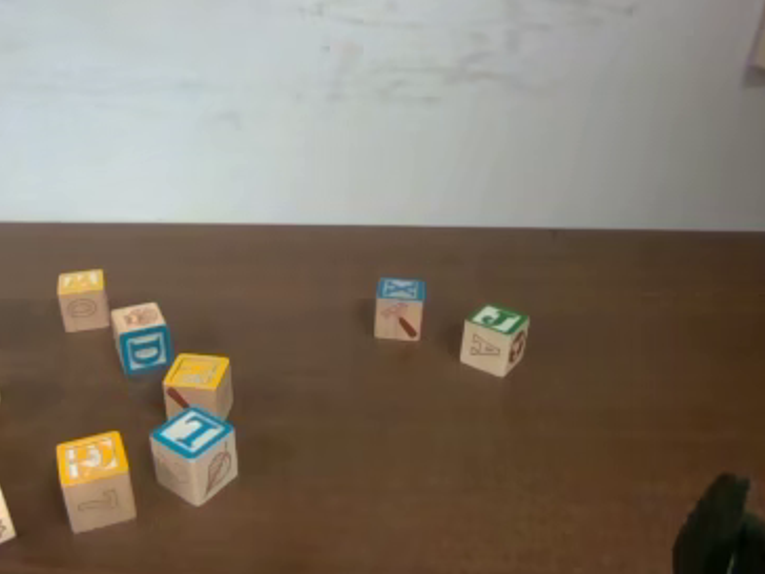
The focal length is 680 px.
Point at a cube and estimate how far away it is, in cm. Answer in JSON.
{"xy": [93, 461], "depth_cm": 31.7}
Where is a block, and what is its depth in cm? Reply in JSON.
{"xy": [196, 461], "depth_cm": 31.9}
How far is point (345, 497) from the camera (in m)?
0.34
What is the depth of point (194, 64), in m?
0.57
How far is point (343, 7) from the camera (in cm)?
54.5
